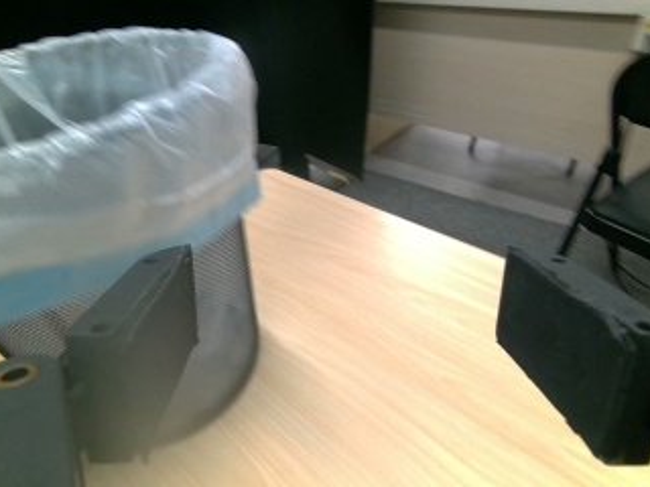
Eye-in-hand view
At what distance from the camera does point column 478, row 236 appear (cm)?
Around 159.7 cm.
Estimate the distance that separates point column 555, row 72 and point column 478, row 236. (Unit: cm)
Straight line: 58.7 cm.
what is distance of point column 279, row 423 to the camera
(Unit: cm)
Roughly 36.6 cm from the viewpoint.
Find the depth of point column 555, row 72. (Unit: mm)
Maybe 1454 mm.
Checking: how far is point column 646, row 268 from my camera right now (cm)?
143.2 cm from the camera.
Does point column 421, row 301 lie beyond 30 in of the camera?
no
